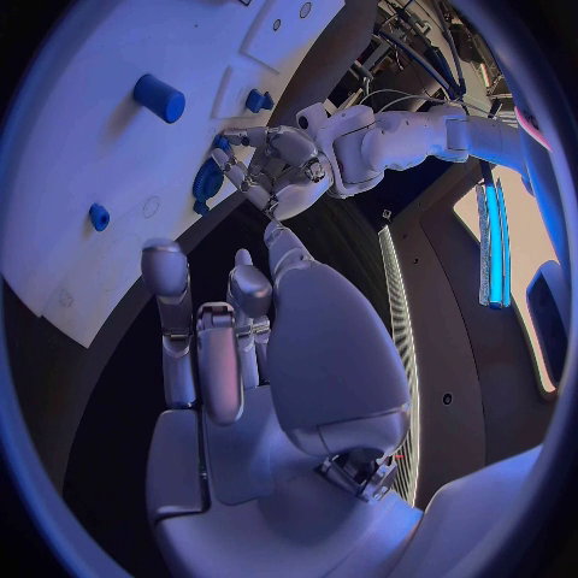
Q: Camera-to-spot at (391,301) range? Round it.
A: Roughly 2.0 m.
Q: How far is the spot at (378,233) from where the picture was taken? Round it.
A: Roughly 2.8 m.
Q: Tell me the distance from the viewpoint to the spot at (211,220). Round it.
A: Roughly 0.4 m.
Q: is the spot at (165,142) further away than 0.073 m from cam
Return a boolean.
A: True
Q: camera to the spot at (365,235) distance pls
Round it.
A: Roughly 2.2 m.
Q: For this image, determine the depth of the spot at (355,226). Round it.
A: Roughly 2.0 m.
